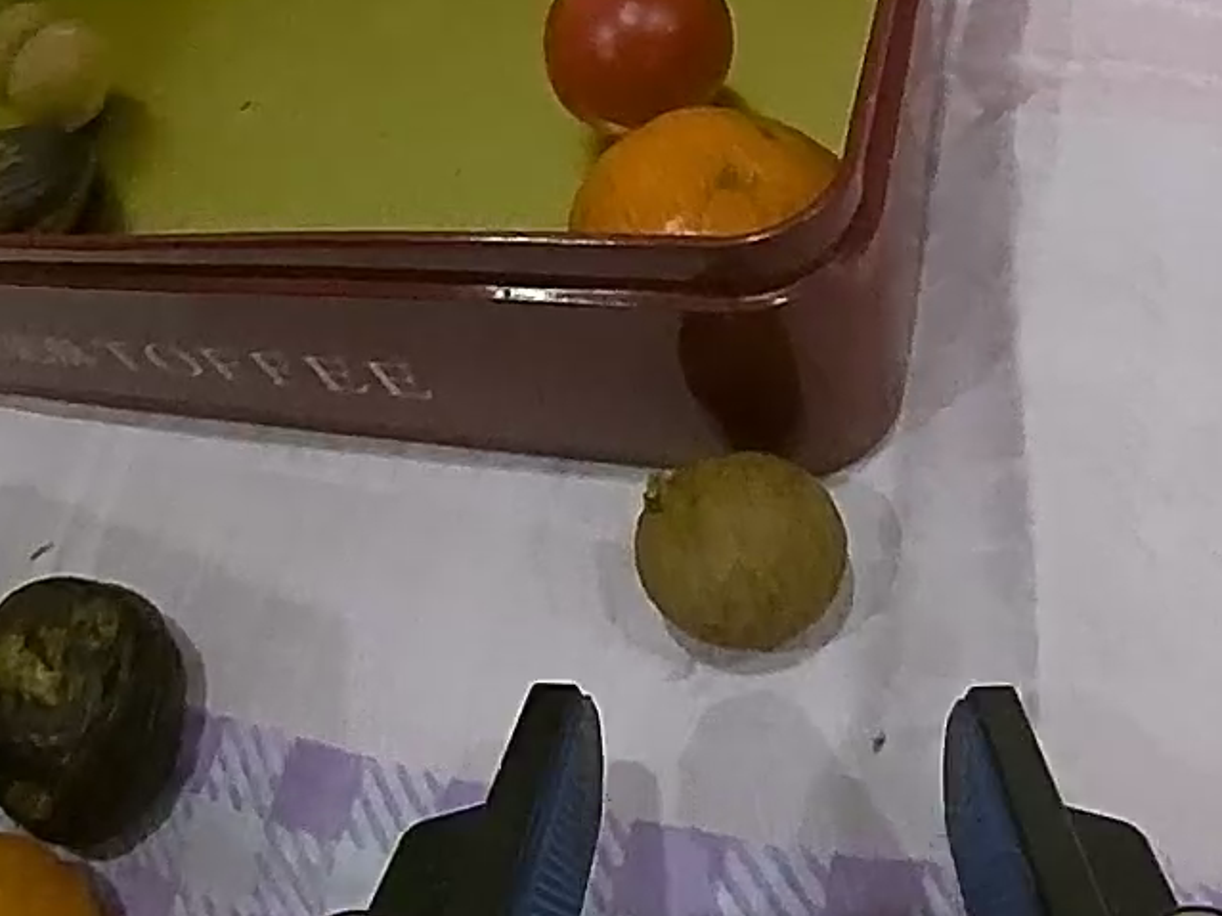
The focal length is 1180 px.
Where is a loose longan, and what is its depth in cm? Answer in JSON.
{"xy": [744, 574], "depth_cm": 13.7}
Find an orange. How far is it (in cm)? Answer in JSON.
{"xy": [712, 176], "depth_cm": 14.5}
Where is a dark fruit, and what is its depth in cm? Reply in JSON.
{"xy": [8, 182], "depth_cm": 19.2}
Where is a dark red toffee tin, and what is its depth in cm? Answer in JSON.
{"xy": [320, 249], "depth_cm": 13.2}
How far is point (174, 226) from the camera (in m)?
0.208
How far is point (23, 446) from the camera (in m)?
0.189
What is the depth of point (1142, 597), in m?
0.147
